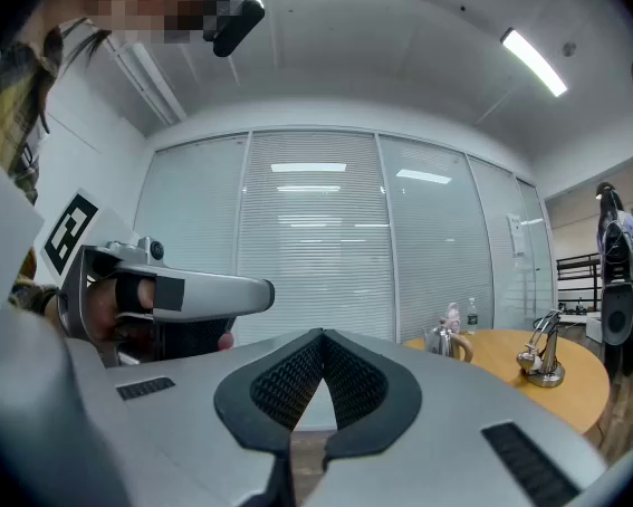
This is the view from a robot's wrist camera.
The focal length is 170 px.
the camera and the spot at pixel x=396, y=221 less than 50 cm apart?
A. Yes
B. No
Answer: B.
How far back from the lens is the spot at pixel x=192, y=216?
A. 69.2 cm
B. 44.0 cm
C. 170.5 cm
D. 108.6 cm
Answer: D.
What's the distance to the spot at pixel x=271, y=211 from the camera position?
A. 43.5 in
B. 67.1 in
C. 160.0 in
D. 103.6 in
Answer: A.
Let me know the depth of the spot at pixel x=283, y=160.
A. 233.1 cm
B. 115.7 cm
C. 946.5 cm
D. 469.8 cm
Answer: B.
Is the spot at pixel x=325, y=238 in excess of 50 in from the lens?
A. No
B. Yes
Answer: A.
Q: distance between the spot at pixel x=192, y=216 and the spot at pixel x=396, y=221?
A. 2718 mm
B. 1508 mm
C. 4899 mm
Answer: B.
